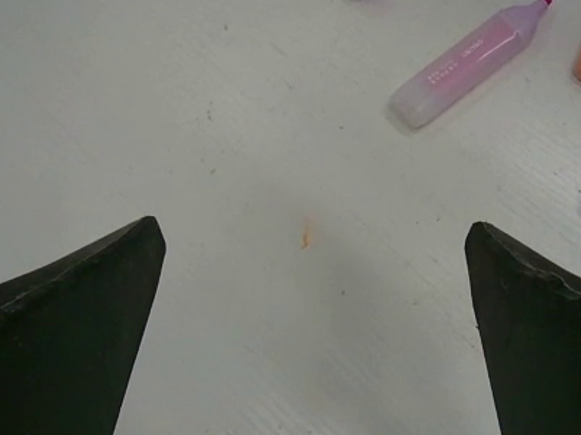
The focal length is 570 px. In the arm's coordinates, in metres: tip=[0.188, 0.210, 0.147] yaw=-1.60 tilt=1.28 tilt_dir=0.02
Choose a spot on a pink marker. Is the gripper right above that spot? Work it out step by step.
Pink marker: at (507, 32)
Spot straight below the gripper: (363, 312)
Gap right in the image ≈ 0.078 m
Gap up in the image ≈ 0.138 m
Image right, in the arm's axes = (cos(yaw), sin(yaw)) = (cos(-1.60), sin(-1.60)) = (-0.029, -1.000)
Image up, in the arm's axes = (-sin(yaw), cos(yaw)) = (1.000, -0.029)
Move = gap right · image right + gap up · image up = 0.078 · (-0.029, -1.000) + 0.138 · (1.000, -0.029) = (0.136, -0.082) m
Target = tip + move = (0.188, 0.210) + (0.136, -0.082) = (0.324, 0.128) m
Distance to move = √(0.136² + (-0.082)²) = 0.159 m
Lined up (within 0.02 m)? 0.159 ≥ 0.02, so no
